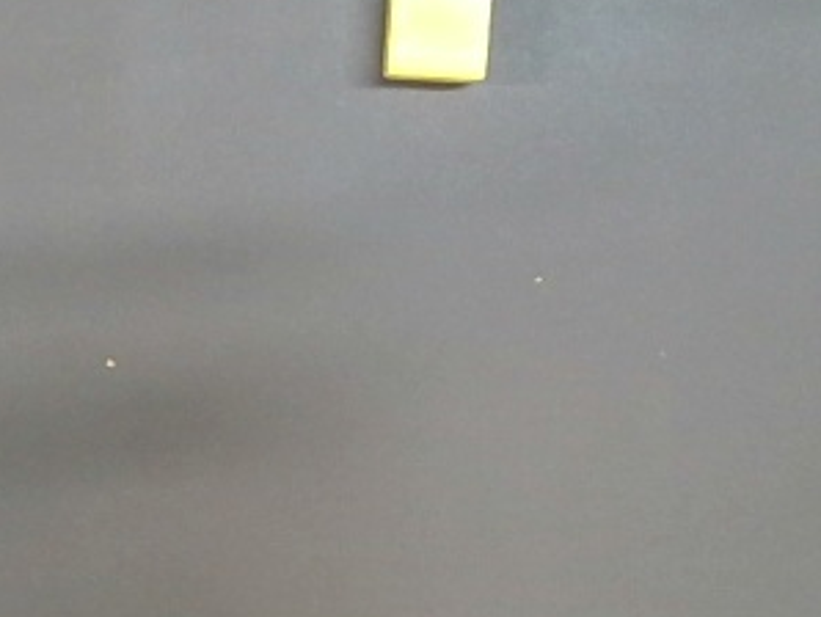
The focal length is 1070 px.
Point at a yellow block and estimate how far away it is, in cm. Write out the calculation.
Position in the image: (436, 26)
Edge pixels: (386, 26), (488, 33)
Size in pixels = sqrt((488 - 386)^2 + (33 - 26)^2) = 102 px
Actual size ≈ 5.0 cm
Depth = focal length * actual size / size in pixels = 1070 * 5.0 / 102 = 52.5 cm
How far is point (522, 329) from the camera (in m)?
0.60
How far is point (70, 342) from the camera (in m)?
0.61
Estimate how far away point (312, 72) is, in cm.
58.1
